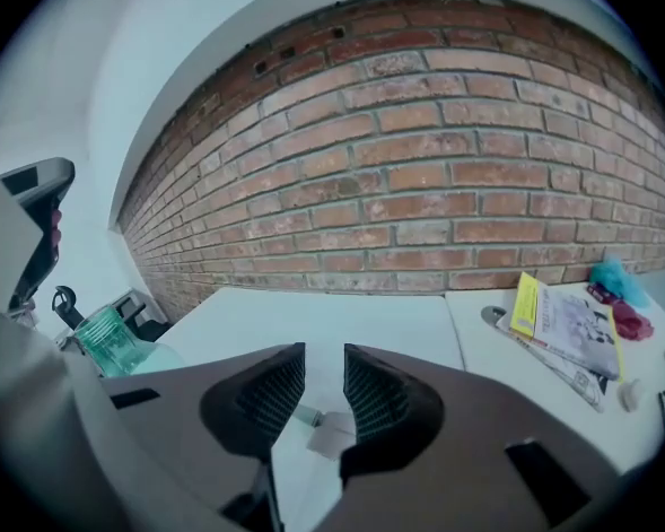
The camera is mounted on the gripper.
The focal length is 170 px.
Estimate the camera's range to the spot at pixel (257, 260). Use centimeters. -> Looks like 51 centimeters.
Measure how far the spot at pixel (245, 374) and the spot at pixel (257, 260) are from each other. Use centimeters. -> Around 49 centimeters.
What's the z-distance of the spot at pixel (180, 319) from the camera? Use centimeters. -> 123 centimeters, roughly.
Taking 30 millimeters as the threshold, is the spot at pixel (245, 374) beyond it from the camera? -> Yes.
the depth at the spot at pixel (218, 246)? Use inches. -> Roughly 21 inches from the viewpoint.
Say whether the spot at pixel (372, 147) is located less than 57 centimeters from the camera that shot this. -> Yes.
